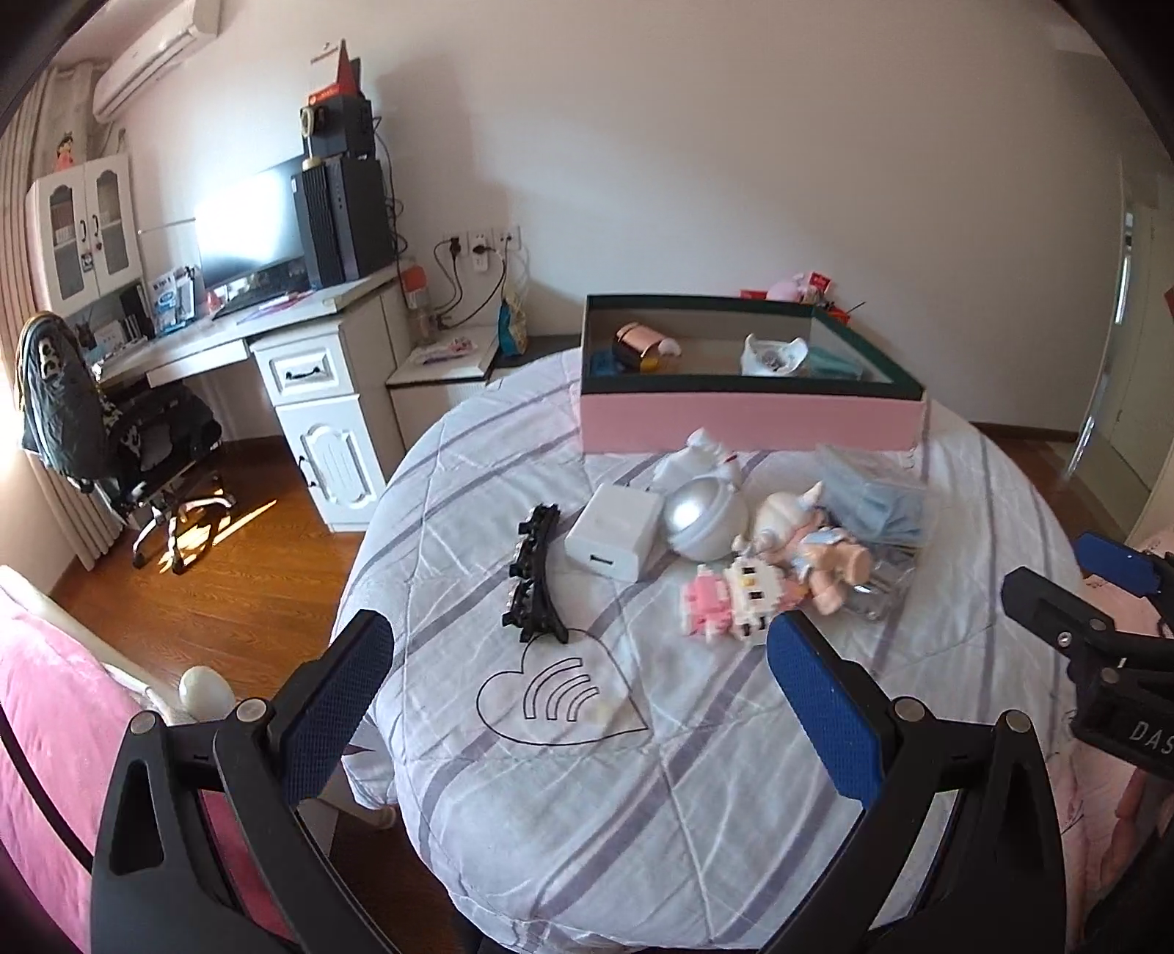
- the black hair clip at column 532, row 607 ↔ the white charger cube at column 613, row 534 distance (cm): 5.6
- grip width for the white charger cube (cm): 4.0
- the black hair clip at column 532, row 607 depth (from camera) (cm): 19.9
